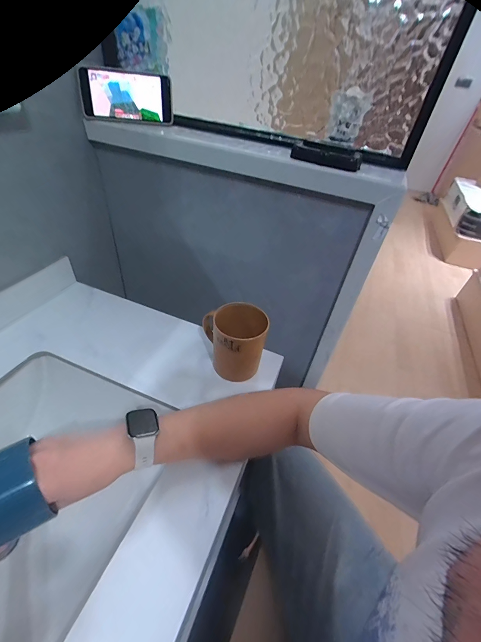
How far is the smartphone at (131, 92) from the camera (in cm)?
52.8
